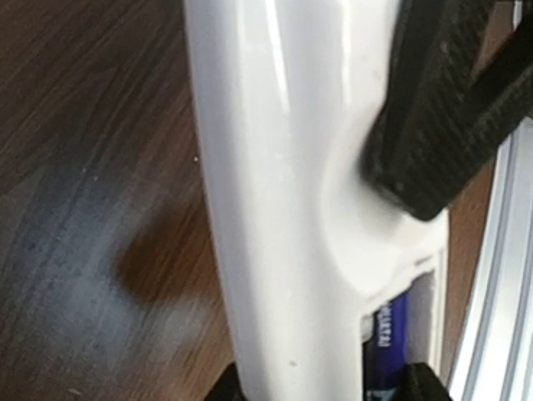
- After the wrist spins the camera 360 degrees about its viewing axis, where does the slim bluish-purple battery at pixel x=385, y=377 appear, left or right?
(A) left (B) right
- B
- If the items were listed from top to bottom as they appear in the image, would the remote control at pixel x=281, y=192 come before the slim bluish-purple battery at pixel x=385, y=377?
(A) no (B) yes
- B
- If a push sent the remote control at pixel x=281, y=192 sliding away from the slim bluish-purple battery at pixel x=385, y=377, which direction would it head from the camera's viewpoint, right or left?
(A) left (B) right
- A
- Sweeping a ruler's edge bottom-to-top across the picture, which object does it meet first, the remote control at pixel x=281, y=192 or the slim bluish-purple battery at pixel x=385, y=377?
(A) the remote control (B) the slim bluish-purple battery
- B
